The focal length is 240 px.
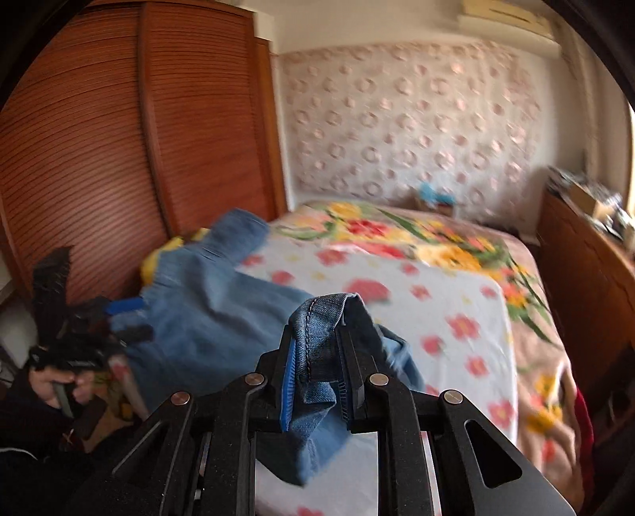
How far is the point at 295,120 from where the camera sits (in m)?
2.103

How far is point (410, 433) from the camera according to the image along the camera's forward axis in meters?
0.052

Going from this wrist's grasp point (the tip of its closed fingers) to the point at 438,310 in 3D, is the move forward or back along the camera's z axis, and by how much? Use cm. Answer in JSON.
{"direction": "forward", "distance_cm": 24.5}

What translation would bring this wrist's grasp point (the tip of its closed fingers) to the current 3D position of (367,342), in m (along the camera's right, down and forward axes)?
(0.026, 0.003, 0.003)

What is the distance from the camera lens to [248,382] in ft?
0.241

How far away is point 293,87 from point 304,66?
0.810 ft

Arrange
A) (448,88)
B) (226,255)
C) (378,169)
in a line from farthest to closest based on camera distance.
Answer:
(378,169) > (448,88) > (226,255)

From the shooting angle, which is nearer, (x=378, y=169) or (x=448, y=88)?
(x=448, y=88)

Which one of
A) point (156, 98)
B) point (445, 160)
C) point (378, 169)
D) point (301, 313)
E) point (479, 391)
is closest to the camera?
point (301, 313)

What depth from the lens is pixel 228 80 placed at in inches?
38.67

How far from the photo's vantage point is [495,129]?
135.3 centimetres

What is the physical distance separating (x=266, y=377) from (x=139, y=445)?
49 mm

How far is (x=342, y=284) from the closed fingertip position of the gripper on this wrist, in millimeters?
347

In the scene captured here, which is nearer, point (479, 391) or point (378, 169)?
point (479, 391)

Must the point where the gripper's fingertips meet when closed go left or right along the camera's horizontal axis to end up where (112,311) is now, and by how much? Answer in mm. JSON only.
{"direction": "left", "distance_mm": 266}

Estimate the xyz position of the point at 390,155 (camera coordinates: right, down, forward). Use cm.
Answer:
(62.9, -99.7, 194.1)

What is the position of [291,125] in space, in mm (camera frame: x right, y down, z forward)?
(-251, -1422, 2147)

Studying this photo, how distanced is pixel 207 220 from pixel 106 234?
536 mm

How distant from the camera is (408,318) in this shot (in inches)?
14.69

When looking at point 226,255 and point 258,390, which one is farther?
point 226,255

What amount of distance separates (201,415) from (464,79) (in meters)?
2.276

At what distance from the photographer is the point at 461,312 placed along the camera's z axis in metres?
0.360

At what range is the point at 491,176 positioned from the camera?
1.575 meters

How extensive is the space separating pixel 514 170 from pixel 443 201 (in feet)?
2.384

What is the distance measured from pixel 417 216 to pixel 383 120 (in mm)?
1002

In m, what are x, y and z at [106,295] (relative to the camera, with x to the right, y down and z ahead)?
(-0.841, 0.099, 0.728)

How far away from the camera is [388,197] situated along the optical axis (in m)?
2.155
